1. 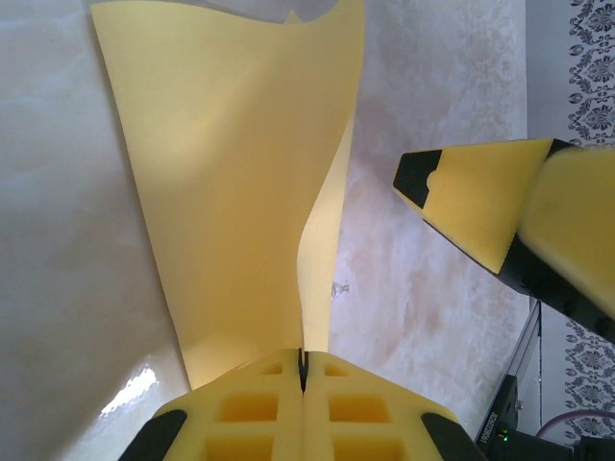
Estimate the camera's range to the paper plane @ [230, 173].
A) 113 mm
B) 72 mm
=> A
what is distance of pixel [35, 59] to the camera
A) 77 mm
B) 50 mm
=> A
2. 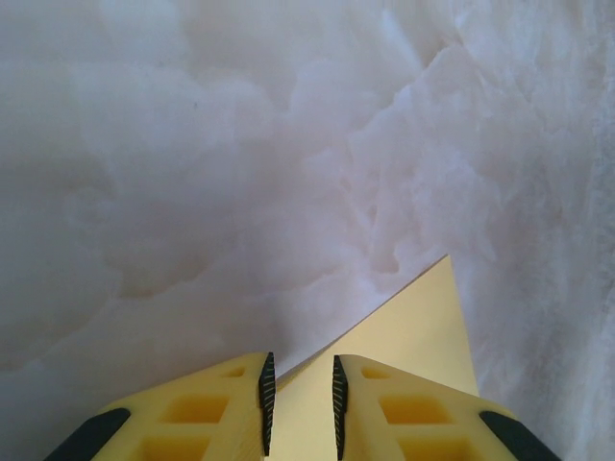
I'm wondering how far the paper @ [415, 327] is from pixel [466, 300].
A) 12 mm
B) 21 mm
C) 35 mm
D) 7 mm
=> C
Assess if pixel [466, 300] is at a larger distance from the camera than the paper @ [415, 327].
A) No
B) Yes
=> B
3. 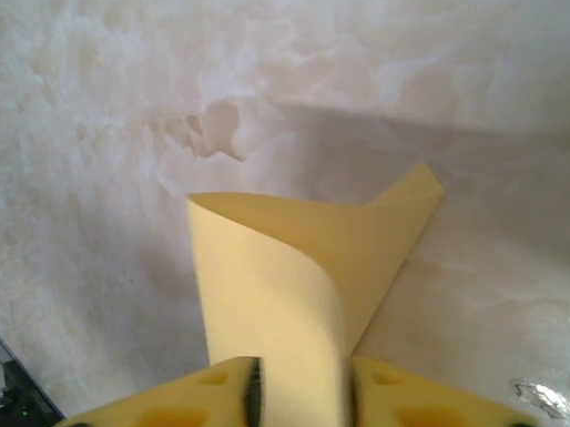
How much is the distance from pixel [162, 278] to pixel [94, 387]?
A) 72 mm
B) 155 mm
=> B
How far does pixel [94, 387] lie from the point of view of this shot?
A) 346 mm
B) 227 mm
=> A
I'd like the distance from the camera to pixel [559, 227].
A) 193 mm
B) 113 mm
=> B
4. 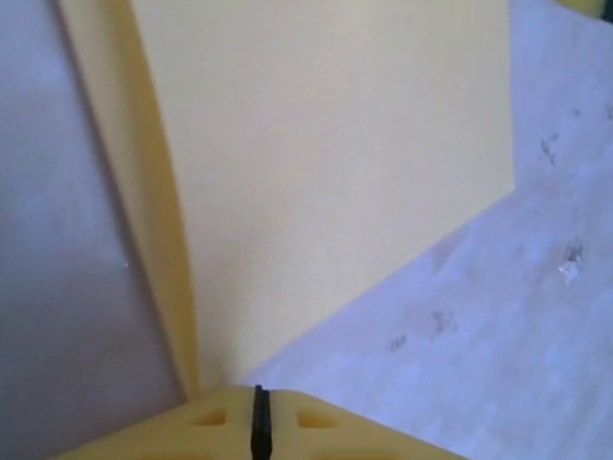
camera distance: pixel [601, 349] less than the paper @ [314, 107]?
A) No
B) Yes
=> A
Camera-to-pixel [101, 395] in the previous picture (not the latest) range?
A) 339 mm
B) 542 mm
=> A
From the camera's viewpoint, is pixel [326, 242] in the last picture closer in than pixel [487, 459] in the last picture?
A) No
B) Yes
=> B
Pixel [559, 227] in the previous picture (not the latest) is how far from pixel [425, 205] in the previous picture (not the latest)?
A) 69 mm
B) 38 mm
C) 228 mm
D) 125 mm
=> B
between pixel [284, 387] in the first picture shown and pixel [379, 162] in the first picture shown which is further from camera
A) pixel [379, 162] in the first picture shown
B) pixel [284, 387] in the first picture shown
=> A
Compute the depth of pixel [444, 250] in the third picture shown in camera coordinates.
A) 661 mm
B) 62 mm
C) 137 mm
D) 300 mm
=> C
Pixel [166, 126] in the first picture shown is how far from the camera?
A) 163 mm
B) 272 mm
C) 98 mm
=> C
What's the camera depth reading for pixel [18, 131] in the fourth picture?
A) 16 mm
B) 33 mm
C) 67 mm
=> C
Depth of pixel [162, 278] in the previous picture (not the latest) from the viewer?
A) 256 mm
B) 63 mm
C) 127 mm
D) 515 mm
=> A
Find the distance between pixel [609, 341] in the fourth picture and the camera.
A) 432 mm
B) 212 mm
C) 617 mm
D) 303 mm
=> B
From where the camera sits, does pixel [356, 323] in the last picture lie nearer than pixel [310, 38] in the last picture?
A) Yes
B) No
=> B
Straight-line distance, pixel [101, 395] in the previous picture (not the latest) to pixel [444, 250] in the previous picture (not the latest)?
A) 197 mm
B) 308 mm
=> B
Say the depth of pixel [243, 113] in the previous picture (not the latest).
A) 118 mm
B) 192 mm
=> B
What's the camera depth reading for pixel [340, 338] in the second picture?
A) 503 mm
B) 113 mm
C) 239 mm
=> B
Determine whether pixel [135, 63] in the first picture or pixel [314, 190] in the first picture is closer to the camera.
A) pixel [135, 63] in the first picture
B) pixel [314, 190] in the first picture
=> A
